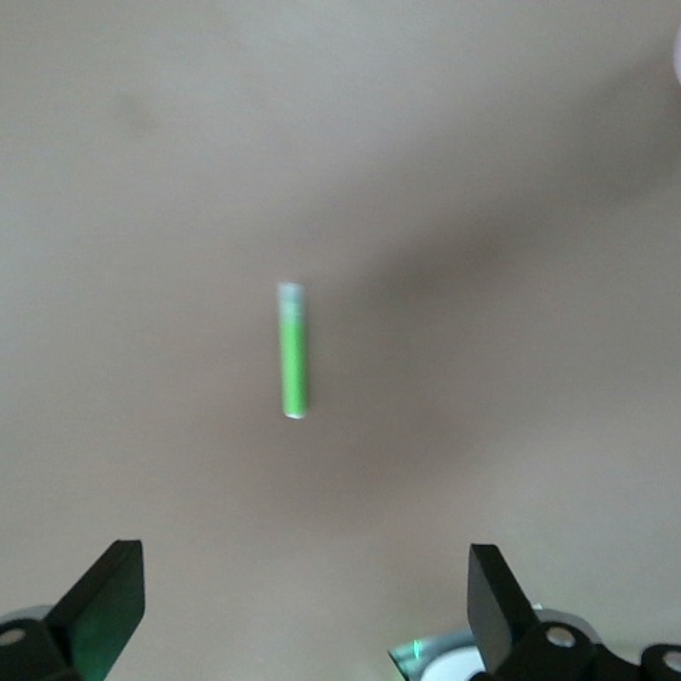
### Sideways move to line up with the green pen, please. Use mm.
left 36

### In this camera frame, is the green pen above or below where the gripper is pointing, i.e. should it move up or down?
up

### The green pen — how far ahead of the fingertips along the approach axis (mm)? Leave out the unit.
334

